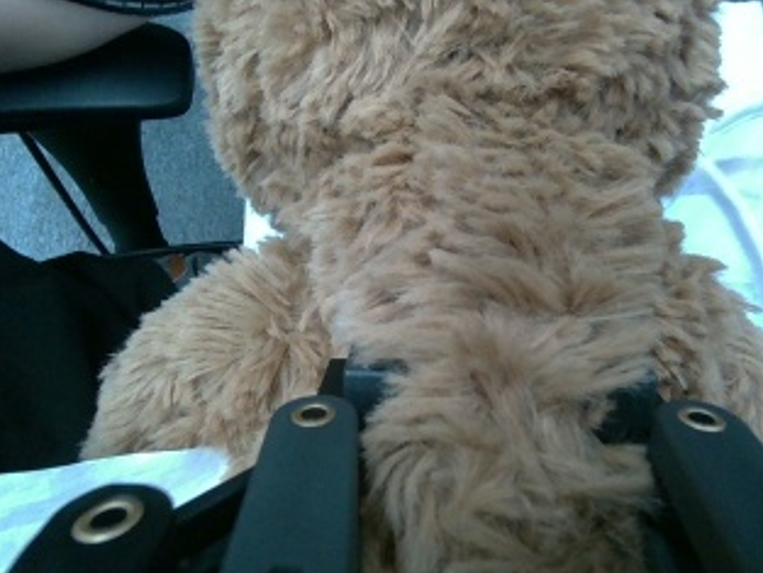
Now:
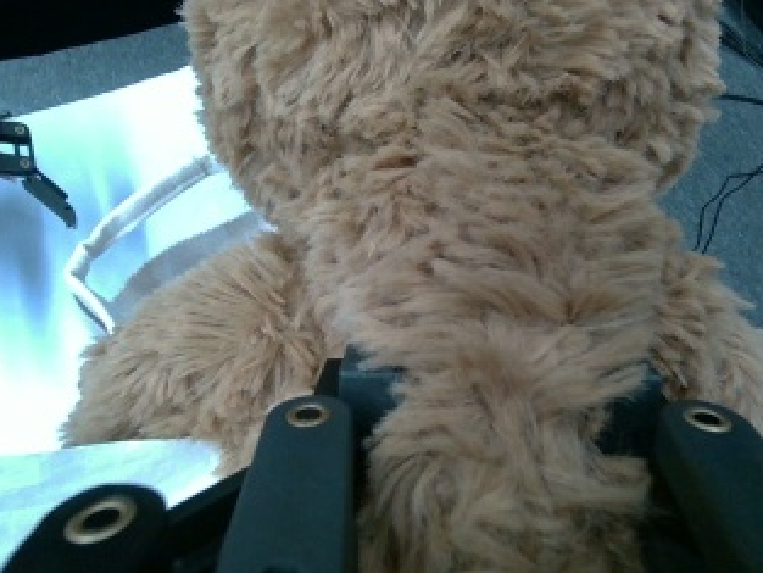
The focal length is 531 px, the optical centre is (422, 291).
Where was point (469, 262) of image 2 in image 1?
moved
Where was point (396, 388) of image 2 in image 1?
moved
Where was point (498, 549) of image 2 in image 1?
moved
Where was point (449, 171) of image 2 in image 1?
moved
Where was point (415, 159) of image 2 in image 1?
moved
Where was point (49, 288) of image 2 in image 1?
hidden
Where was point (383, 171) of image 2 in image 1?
moved
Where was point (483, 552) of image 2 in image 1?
moved
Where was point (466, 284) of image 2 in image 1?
moved
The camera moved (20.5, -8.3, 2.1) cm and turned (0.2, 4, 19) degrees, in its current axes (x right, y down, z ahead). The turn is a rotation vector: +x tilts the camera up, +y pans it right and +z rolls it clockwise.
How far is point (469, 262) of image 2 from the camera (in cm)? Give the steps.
Same point in image 1: it moved, so can't triangulate
Depth ≈ 8.3 cm
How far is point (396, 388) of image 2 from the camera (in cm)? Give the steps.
Same point in image 1: it moved, so can't triangulate
Depth ≈ 8.0 cm
